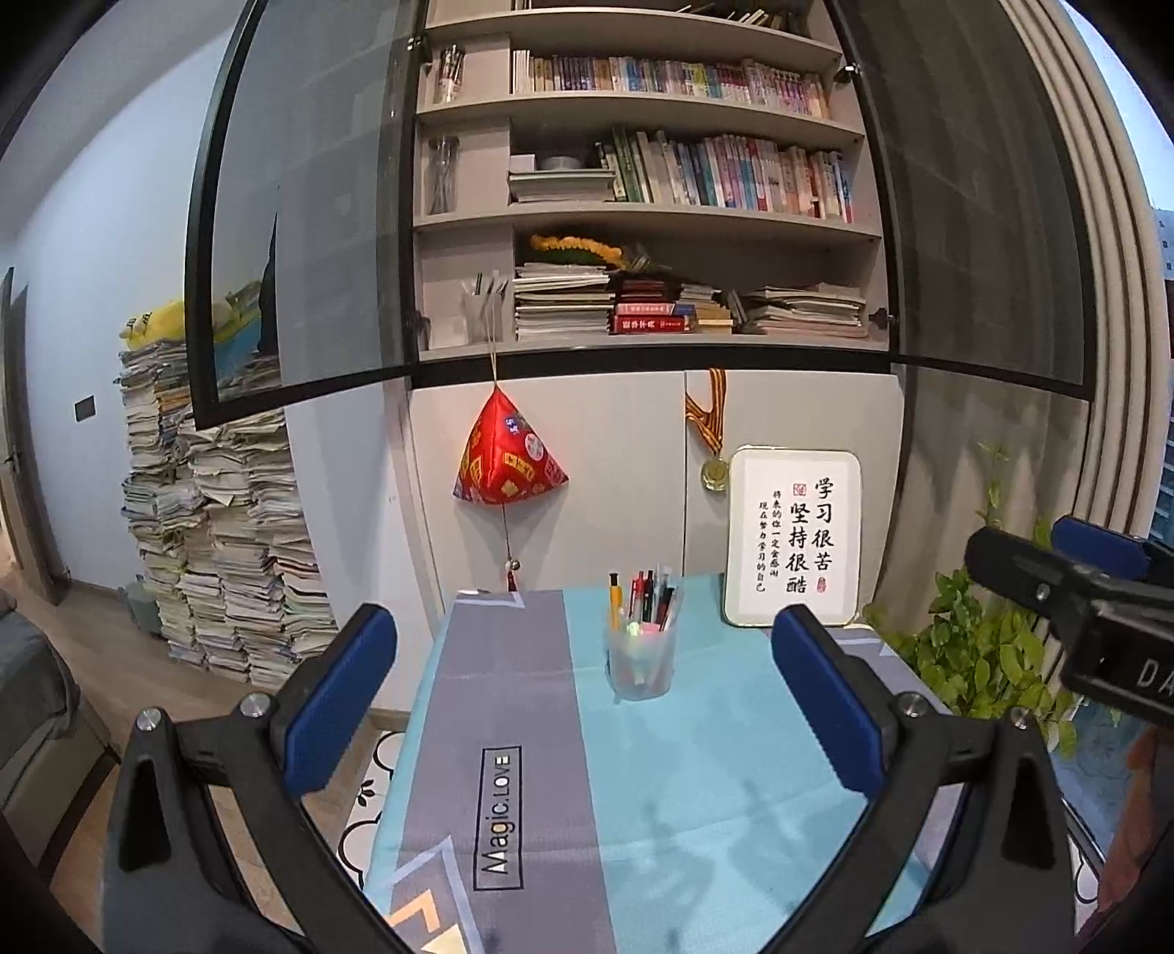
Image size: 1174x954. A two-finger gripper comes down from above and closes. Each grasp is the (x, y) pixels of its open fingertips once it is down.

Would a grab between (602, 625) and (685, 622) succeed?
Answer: Yes

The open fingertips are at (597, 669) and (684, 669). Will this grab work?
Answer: No

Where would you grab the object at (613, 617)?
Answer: [[601, 619], [685, 619]]

